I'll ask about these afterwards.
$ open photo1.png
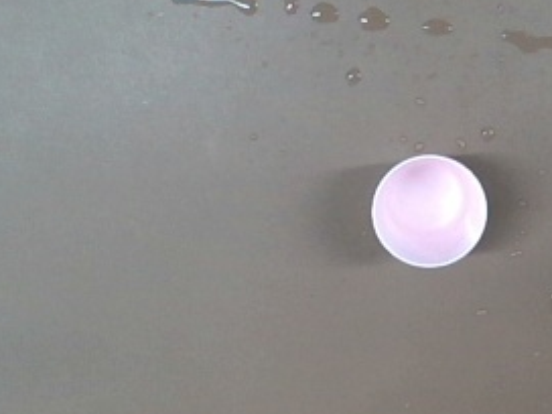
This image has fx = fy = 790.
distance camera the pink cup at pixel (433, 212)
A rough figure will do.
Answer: Close to 57 cm.
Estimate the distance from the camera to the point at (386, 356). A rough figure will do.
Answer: Looks like 63 cm.
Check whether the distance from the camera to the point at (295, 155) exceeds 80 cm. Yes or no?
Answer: no
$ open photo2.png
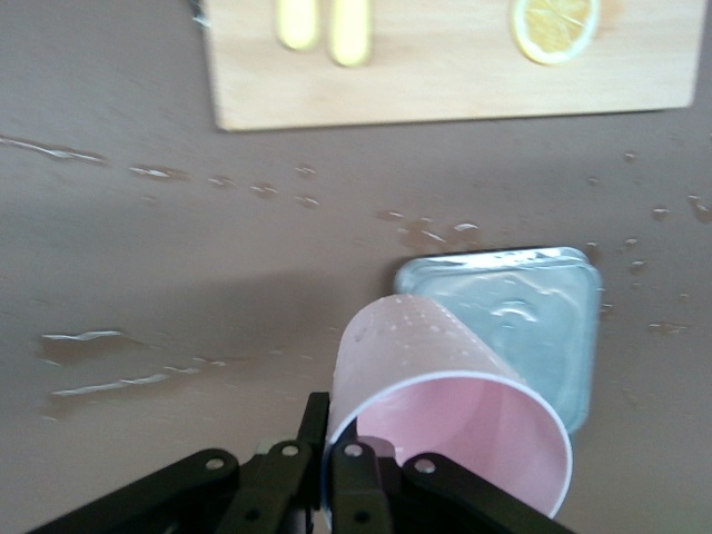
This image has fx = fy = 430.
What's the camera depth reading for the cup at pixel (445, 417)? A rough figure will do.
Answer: Looks like 19 cm.
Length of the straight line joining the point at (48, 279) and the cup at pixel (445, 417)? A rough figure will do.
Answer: My estimate is 29 cm.
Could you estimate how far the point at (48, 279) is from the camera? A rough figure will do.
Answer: Roughly 31 cm.
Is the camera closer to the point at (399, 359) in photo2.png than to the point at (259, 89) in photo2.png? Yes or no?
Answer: yes
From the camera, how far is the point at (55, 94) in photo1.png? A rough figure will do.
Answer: Approximately 64 cm.
